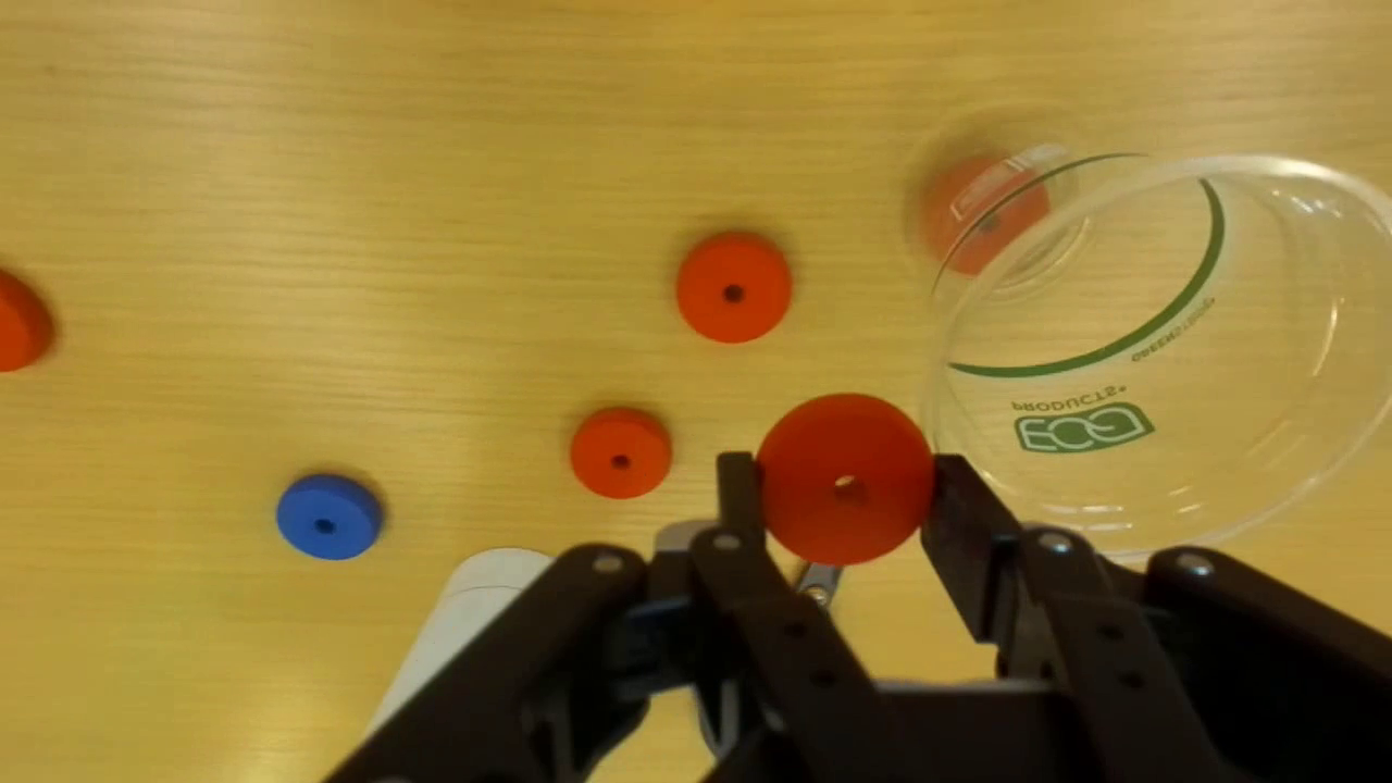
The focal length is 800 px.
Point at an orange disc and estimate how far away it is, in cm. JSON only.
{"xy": [869, 434], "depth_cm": 15.9}
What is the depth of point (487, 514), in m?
0.318
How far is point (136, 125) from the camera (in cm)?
23.7
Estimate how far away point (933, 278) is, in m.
0.265
